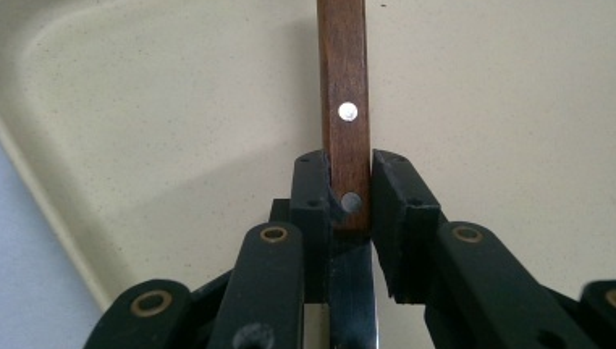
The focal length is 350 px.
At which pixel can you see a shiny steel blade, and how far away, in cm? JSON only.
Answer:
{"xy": [351, 304], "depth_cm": 9.4}

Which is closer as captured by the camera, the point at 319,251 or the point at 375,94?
the point at 319,251

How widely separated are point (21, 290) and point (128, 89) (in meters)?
0.066

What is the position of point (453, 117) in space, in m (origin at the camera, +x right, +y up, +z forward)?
(0.063, 0.025, 0.151)

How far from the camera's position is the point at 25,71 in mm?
109

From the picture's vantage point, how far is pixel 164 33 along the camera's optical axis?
12.6 centimetres

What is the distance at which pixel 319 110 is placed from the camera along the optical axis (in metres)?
0.133

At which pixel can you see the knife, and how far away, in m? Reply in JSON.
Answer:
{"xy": [343, 104], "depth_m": 0.098}

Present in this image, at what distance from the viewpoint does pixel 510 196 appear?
14.9 cm

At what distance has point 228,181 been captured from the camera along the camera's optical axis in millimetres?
117

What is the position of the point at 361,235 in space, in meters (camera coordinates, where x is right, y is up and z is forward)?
(0.015, -0.017, 0.097)

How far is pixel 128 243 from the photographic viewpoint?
0.345 feet

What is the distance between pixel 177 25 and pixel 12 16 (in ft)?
0.154

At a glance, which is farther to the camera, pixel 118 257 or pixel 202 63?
pixel 202 63

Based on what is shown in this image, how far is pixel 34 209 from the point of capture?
0.333 feet

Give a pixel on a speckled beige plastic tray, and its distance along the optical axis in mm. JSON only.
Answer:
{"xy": [157, 120], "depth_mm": 117}

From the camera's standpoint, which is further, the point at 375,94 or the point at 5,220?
the point at 375,94

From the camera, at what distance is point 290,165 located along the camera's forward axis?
124 millimetres

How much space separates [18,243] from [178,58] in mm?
74
